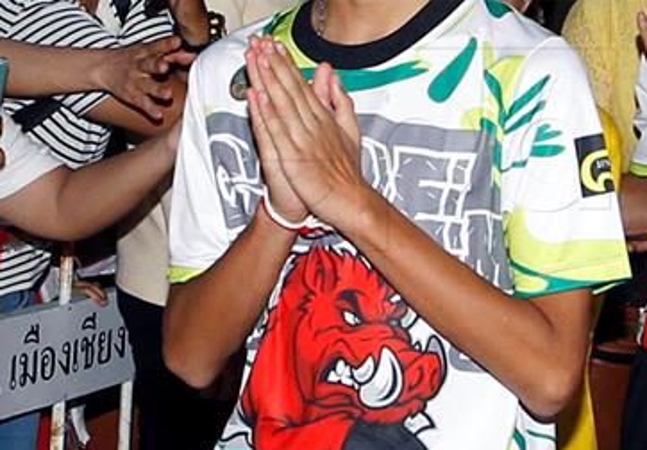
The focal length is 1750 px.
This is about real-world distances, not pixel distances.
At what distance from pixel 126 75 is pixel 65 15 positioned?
0.47m

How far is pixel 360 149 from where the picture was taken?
6.71 feet

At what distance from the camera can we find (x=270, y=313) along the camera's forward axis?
221 centimetres

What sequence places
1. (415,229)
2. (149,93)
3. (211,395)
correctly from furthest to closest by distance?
1. (149,93)
2. (211,395)
3. (415,229)

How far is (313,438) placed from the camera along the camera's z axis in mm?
2151

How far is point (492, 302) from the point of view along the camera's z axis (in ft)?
6.66

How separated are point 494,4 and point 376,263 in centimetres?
40

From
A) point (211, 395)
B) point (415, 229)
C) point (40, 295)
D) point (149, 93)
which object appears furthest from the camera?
point (40, 295)

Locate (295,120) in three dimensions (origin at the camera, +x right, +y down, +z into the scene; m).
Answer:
(-0.03, -0.12, 1.96)

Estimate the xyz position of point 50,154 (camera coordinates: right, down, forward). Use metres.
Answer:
(-0.54, -0.14, 3.48)

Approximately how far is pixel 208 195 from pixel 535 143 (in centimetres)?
43

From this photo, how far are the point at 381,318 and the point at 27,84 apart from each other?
5.14 ft

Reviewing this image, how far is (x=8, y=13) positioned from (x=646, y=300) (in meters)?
1.47

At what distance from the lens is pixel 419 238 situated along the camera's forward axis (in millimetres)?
2011

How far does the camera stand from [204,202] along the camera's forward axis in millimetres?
2245

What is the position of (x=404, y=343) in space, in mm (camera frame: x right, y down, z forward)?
(99, 144, 2127)

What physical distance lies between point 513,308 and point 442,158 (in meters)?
0.21

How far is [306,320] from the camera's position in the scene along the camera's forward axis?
2.17m

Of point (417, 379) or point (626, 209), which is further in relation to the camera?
point (626, 209)

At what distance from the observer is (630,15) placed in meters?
3.76

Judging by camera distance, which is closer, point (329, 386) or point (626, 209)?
point (329, 386)

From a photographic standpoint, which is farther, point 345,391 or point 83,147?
point 83,147

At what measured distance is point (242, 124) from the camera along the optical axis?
2.22 meters
